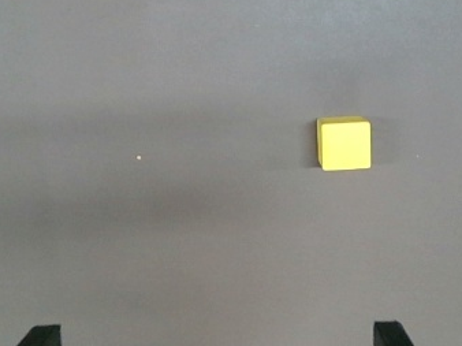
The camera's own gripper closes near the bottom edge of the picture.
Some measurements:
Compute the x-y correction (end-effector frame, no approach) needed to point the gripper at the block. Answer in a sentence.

To point right at the block, I need to shift 0.107 m right and 0.012 m up.

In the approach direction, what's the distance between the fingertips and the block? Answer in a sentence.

Projected onto the approach axis, the distance from the fingertips to the block comes to 0.377 m.

